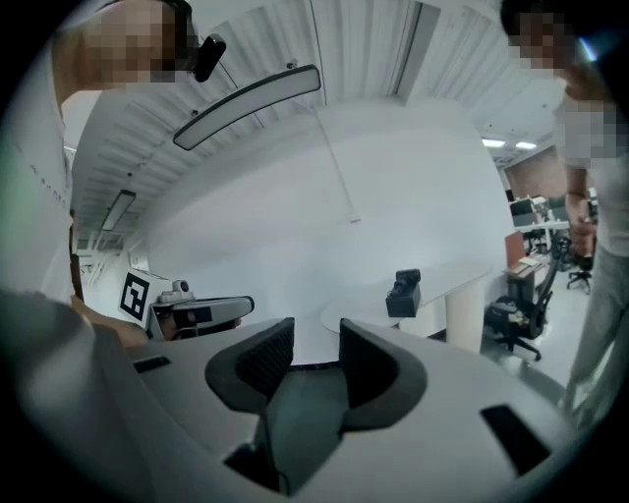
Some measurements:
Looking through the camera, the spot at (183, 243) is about 140.0 cm away.
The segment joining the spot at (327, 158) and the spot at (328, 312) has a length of 122.4 cm.
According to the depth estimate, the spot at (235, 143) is 130.9 cm from the camera.
